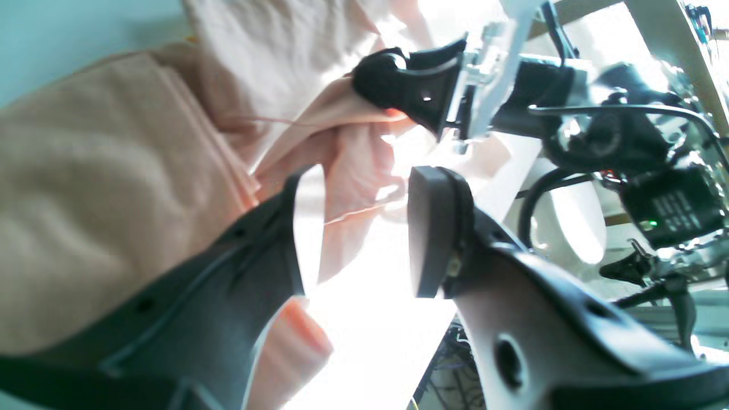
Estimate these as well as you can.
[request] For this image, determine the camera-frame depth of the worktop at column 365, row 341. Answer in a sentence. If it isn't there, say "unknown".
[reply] I'd say 21.8 cm.
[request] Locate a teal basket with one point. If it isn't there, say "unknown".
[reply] unknown
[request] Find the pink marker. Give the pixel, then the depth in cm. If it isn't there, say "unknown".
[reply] unknown
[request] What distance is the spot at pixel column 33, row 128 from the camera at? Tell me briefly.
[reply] Approximately 14.0 cm.
